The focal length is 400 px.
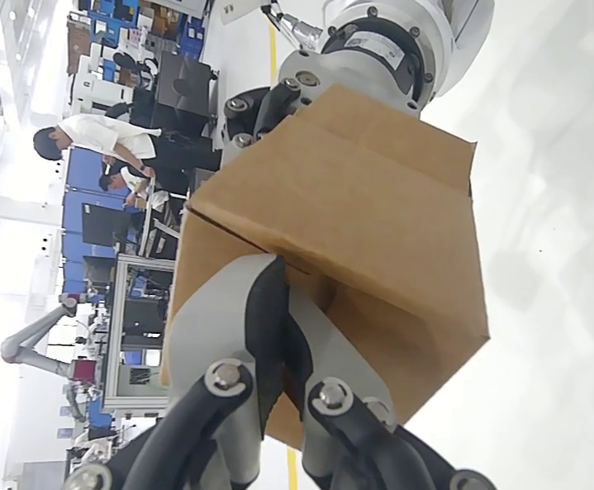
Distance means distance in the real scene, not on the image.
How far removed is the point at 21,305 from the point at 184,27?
5.511 m

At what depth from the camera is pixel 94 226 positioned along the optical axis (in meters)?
3.105

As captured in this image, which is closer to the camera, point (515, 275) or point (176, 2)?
point (515, 275)

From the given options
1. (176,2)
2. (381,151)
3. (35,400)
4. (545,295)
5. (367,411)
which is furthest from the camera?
(35,400)

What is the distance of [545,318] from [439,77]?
0.234 meters

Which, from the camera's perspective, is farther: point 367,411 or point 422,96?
point 422,96

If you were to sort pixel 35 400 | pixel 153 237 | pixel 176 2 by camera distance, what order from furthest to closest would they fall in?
pixel 35 400 → pixel 176 2 → pixel 153 237

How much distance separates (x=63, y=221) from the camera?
6.618 meters

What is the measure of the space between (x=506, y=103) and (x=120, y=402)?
2.982 meters

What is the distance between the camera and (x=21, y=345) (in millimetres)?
2800

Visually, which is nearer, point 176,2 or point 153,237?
point 153,237

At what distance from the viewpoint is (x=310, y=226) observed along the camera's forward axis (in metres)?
0.122

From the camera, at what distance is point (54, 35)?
23.553 feet

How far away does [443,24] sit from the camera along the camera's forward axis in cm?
24.9

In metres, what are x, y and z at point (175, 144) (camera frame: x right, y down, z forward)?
(-1.004, -0.832, 3.318)

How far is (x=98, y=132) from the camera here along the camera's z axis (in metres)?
2.864

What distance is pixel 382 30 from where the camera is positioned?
0.233 metres

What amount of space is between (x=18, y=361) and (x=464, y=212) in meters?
3.540

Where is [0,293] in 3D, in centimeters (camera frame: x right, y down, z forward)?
(-536.2, 84.6, 668.7)

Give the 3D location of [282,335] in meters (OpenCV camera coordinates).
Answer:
(-0.004, 0.026, 0.111)

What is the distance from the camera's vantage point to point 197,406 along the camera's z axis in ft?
0.248

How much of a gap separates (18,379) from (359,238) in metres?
8.283

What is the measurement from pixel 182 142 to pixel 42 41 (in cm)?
587.3
